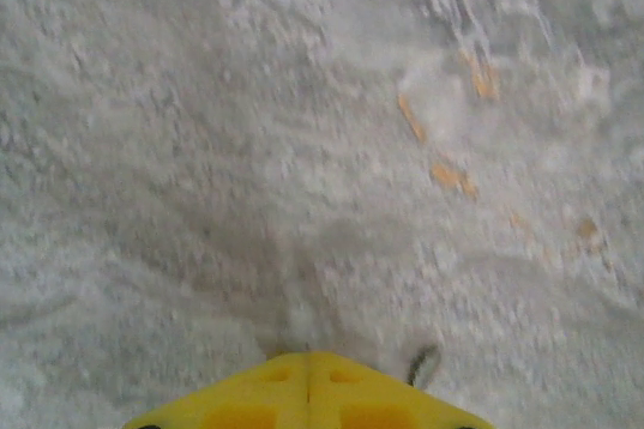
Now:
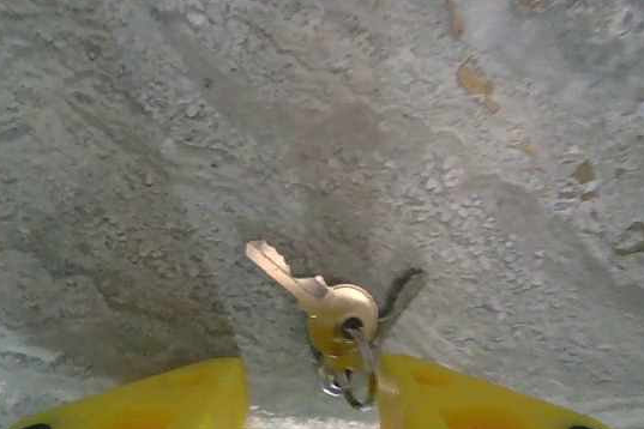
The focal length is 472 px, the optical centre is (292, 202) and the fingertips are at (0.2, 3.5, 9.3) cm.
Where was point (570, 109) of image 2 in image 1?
[555, 176]
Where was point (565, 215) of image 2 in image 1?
[575, 271]
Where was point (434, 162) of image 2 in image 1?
[425, 252]
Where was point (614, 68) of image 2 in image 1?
[593, 127]
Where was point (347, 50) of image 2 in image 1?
[320, 177]
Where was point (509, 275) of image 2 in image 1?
[527, 337]
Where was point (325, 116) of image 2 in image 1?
[313, 235]
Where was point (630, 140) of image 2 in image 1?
[629, 190]
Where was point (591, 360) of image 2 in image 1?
out of view
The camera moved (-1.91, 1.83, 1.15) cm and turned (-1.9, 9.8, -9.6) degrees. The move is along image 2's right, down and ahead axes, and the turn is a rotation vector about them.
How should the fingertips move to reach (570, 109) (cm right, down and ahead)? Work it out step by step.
In image 1: (555, 176)
Lens distortion: small
Corrected for the turn = (555, 176) rotated by (1.9, -9.8, 9.6) degrees = (460, 197)
Disparity in x = 460 - 570 = -110 px
Pixels from centre = 460 - 292 = 168 px
Depth = (focal length · move right - pixels from centre · move ahead) / disparity = (472 · (-1.91) - 168 · 1.15) / (-110) = (-901.52 - 193.2) / (-110) = -1094.72 / (-110) = 10.0 cm
Right of the camera = (x - centre x) · depth / focal length = (570 - 292) · 10.0 / 472 = 5.9 cm
Down from the camera = (y - centre y) · depth / focal length = (109 - 202) · 10.0 / 472 = -2.0 cm
Offset = (right, down, depth) - fingertips = (5.9, -2.0, 10.0) - (0.2, 3.5, 9.3) = (5.7, -5.5, 0.7) cm
If I closed now, would that point be between the fingertips? no
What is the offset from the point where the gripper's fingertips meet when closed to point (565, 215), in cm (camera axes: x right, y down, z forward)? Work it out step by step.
In image 1: (575, 271)
Lens distortion: small
Corrected for the turn = (575, 271) rotated by (1.9, -9.8, 9.6) degrees = (461, 286)
Disparity in x = 461 - 565 = -104 px
Pixels from centre = 461 - 292 = 169 px
Depth = (focal length · move right - pixels from centre · move ahead) / disparity = (472 · (-1.91) - 169 · 1.15) / (-104) = (-901.52 - 194.35) / (-104) = -1095.87 / (-104) = 10.5 cm
Right of the camera = (x - centre x) · depth / focal length = (565 - 292) · 10.5 / 472 = 6.1 cm
Down from the camera = (y - centre y) · depth / focal length = (215 - 202) · 10.5 / 472 = 0.3 cm
Offset = (right, down, depth) - fingertips = (6.1, 0.3, 10.5) - (0.2, 3.5, 9.3) = (5.9, -3.2, 1.2) cm
If I closed now, would that point be between the fingertips? no
